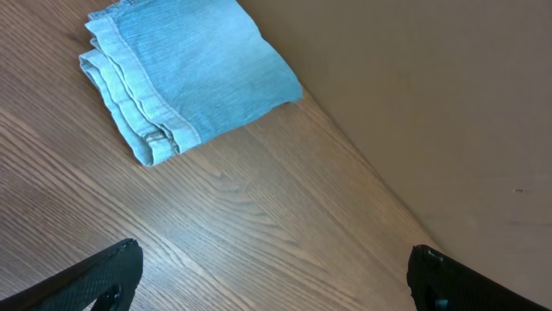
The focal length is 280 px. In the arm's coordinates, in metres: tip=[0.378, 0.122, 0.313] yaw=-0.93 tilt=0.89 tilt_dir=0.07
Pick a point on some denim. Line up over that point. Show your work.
Denim: at (186, 72)
Going straight down, the gripper lands at: (134, 234)
Offset right in the image ≈ 0.035 m
Offset up in the image ≈ 0.224 m
Image right, in the arm's axes = (cos(yaw), sin(yaw)) = (cos(-0.93), sin(-0.93)) = (0.598, -0.802)
Image up, in the arm's axes = (-sin(yaw), cos(yaw)) = (0.802, 0.598)
Move = offset right × image right + offset up × image up = 0.035 × (0.598, -0.802) + 0.224 × (0.802, 0.598) = (0.201, 0.106) m
Goal = tip + move = (0.378, 0.122) + (0.201, 0.106) = (0.579, 0.228) m
Distance to move = √(0.201² + 0.106²) = 0.227 m
Lined up to begin with (within 0.02 m)? 0.227 ≥ 0.02, so no
